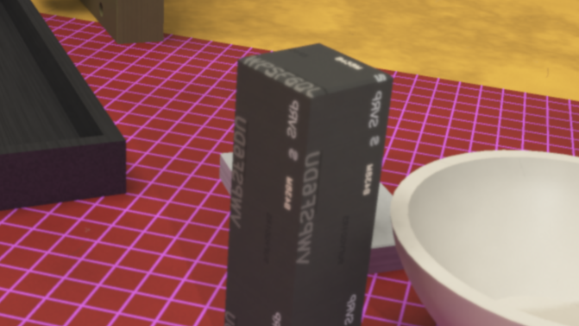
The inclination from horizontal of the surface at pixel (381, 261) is 90 degrees.
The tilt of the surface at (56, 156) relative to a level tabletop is 90 degrees.
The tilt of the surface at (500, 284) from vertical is 43 degrees.
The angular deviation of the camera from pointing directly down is 64 degrees.
